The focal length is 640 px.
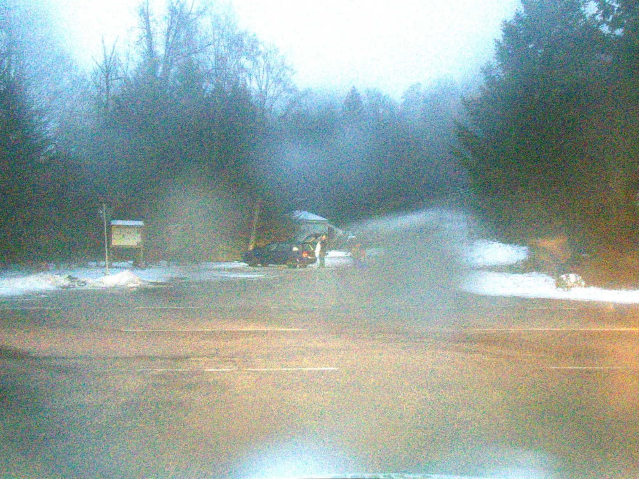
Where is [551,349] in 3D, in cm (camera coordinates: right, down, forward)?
(330, 150, 903)

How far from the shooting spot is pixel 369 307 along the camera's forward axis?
14.7m

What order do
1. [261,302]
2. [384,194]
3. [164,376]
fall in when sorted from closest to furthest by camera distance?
[164,376] < [261,302] < [384,194]

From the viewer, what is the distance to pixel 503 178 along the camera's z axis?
34812mm

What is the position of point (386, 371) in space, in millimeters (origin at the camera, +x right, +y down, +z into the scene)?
(792, 1487, 7615)

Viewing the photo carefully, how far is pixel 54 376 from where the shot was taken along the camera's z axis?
24.1 ft

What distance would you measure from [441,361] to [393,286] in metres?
14.8

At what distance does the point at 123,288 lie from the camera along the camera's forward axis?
817 inches

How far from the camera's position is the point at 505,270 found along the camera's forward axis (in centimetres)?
3473

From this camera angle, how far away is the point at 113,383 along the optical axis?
275 inches

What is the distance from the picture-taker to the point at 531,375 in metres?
7.23

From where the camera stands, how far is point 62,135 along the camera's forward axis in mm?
27929

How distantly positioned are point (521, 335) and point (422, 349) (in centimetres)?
222

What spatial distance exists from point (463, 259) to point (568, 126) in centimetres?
1388

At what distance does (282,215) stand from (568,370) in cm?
3548

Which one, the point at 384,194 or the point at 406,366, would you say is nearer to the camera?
the point at 406,366

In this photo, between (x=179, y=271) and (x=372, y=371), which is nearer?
(x=372, y=371)

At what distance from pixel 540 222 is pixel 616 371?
2893 cm

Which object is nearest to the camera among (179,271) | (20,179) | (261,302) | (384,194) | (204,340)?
(204,340)

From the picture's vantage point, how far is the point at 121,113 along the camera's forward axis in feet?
106

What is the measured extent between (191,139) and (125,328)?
24553mm

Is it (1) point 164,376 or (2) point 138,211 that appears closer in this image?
(1) point 164,376

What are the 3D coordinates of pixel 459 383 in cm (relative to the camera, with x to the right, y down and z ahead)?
(151, 147, 686)
